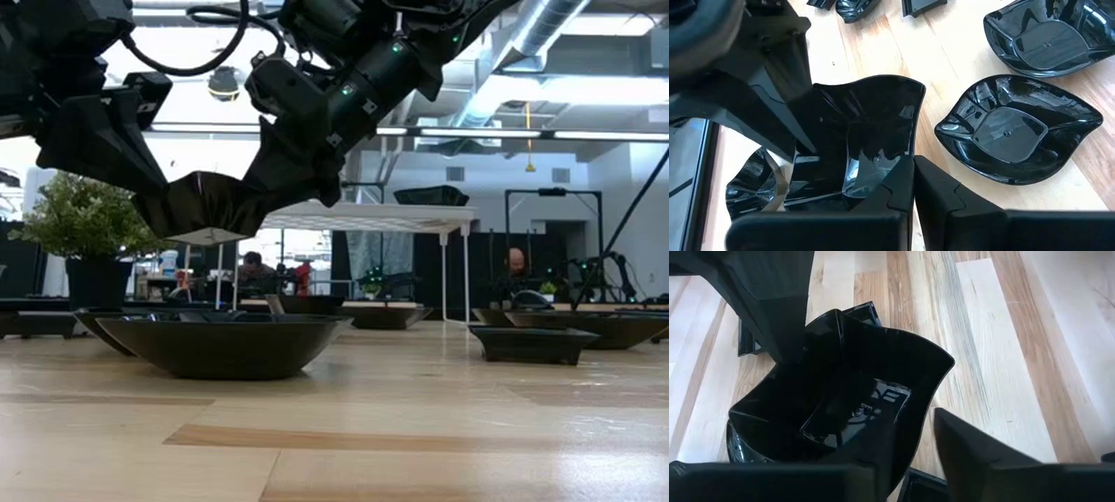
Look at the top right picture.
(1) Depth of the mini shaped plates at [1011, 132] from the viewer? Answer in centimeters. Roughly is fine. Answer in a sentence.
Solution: From the viewpoint of this photo, the mini shaped plates at [1011, 132] is 18cm away.
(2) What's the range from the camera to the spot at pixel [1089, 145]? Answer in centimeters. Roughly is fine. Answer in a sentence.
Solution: The spot at pixel [1089, 145] sits 16cm from the camera.
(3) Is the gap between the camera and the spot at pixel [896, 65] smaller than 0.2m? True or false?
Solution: False.
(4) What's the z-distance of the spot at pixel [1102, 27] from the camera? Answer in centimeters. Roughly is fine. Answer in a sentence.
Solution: Measured from the camera, the spot at pixel [1102, 27] is 15cm away.
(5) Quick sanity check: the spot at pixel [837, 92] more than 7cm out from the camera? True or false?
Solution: True.
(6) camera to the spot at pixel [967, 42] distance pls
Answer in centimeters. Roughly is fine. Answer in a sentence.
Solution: The camera is separated from the spot at pixel [967, 42] by 24cm.
